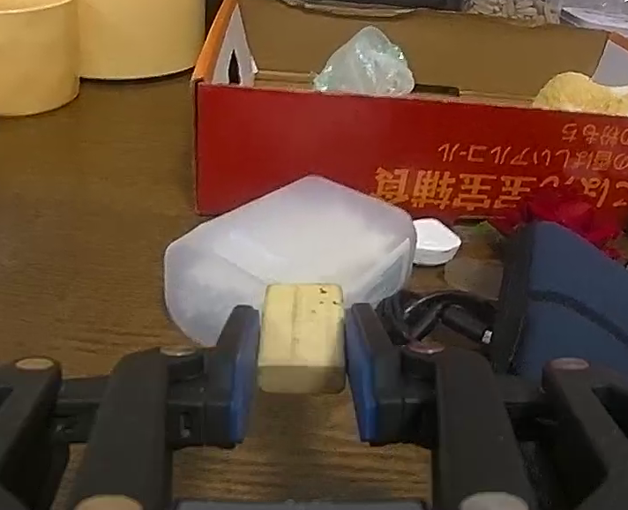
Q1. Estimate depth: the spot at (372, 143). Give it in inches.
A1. 12.2 in

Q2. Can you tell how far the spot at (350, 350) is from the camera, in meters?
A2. 0.122 m

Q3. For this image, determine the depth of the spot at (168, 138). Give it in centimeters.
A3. 41.6 cm

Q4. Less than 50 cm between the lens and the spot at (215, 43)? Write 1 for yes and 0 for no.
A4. 1

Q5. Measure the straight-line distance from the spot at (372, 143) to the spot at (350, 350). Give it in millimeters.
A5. 202 mm

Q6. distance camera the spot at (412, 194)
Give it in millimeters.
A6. 329 mm

